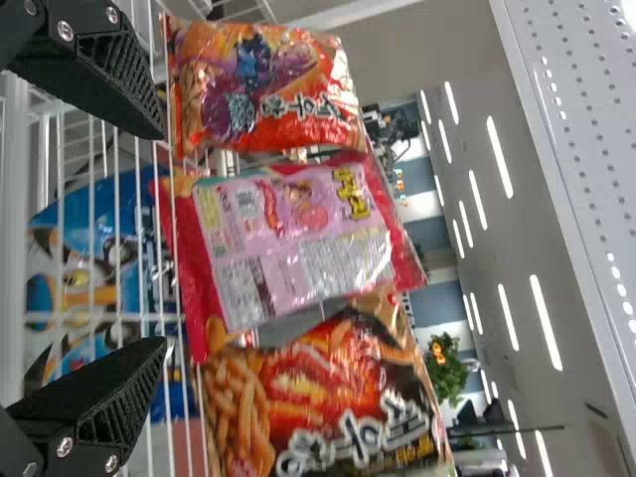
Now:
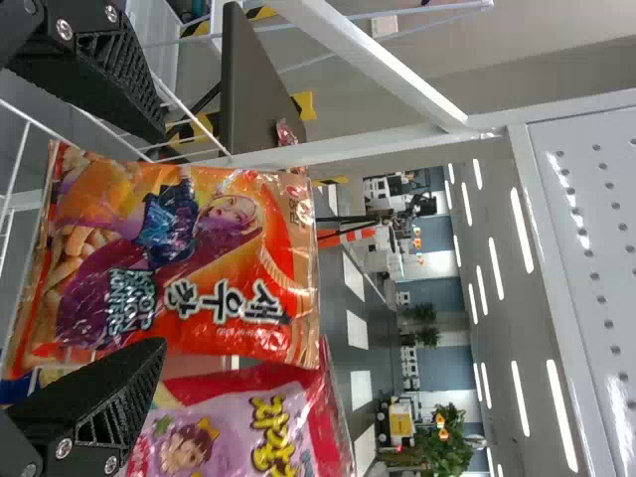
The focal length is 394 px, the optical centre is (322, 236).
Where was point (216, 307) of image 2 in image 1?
[298, 109]
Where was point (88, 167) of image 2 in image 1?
[192, 25]
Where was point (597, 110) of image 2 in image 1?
out of view
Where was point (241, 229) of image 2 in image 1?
[303, 63]
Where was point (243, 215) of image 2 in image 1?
[302, 55]
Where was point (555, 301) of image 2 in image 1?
[518, 78]
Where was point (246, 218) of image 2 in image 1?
[305, 56]
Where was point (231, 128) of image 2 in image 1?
hidden
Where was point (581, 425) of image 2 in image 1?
[537, 141]
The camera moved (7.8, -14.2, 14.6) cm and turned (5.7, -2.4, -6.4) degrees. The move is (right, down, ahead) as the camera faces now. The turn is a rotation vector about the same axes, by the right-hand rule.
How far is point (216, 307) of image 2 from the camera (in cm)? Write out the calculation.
Match in image 1: (298, 109)
Lens distortion: small
With the camera's turn undone = (298, 109) rotated by (-5.7, 2.4, 6.4) degrees = (327, 150)
Shift in y = 150 - 307 = -157 px
Pixels from centre = 150 - 236 = -86 px
Depth = (focal length * move down - pixels from centre * move ahead) / shift = (394 * (-14.2) - (-86) * 14.6) / (-157) = (-5594.8 - (-1255.6)) / (-157) = -4339.2 / (-157) = 27.6 cm
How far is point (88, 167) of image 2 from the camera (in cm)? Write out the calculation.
Match in image 1: (192, 25)
Lens distortion: small
With the camera's turn undone = (192, 25) rotated by (-5.7, 2.4, 6.4) degrees = (236, 64)
Shift in x = 236 - 88 = 148 px
Pixels from centre = 236 - 322 = -86 px
Depth = (focal length * move right - pixels from centre * move ahead) / shift = (394 * 7.8 - (-86) * 14.6) / 148 = (3073.2 - (-1255.6)) / 148 = 4328.8 / 148 = 29.2 cm
